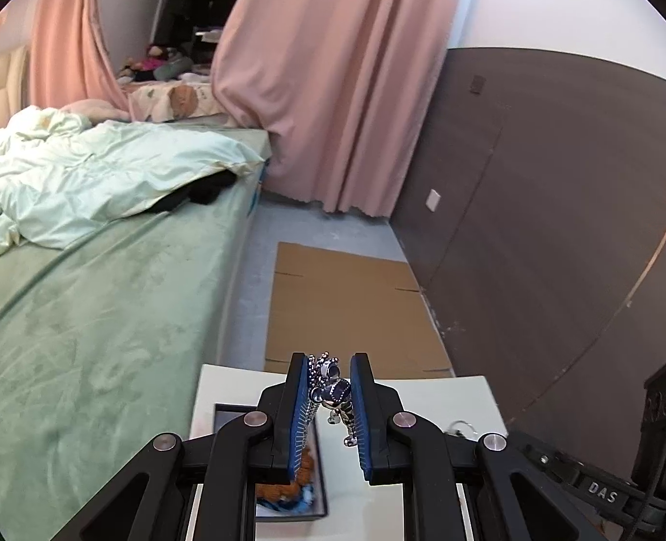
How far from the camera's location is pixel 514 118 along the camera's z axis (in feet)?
2.696

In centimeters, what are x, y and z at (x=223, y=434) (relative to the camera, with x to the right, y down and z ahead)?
(-3.0, 4.4, 6.9)

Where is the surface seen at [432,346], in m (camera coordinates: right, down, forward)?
(0.391, 0.293, 1.100)

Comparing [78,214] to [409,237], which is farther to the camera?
[409,237]

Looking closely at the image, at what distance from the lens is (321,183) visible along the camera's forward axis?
1.638m

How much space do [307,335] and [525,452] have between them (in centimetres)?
89.6

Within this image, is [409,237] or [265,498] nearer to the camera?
[265,498]

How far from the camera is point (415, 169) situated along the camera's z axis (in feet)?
5.219

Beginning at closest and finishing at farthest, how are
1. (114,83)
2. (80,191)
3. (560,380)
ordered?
(80,191) < (560,380) < (114,83)

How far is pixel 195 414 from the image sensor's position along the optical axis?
0.953 ft

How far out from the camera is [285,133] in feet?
4.697

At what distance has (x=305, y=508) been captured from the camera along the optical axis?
21.4cm

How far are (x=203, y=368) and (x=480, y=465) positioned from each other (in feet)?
1.175

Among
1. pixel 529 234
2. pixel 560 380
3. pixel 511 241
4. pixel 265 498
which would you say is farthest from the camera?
pixel 511 241

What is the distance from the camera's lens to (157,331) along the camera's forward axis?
1.200 ft

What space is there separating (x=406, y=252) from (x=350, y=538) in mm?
1465

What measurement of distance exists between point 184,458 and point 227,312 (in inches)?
25.43

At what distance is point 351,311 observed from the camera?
1156 mm

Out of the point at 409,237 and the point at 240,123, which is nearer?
the point at 240,123

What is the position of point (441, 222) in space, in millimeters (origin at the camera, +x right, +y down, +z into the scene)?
(490, -218, 1283)

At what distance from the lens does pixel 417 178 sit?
5.118 ft

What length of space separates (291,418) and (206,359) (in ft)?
1.255

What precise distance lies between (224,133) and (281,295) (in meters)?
0.797
